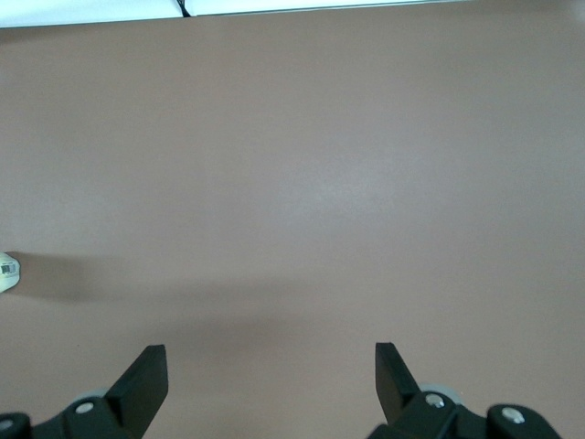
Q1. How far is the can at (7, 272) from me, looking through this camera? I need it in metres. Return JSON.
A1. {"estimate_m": 0.572}

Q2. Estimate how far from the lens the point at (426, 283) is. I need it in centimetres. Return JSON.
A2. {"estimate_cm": 62.2}

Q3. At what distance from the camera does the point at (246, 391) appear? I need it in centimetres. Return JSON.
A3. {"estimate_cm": 61.8}

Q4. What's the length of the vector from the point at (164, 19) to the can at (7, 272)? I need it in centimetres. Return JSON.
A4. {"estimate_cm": 50.9}

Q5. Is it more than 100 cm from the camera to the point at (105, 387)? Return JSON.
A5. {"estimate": false}

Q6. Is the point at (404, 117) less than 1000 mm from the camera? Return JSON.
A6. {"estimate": true}

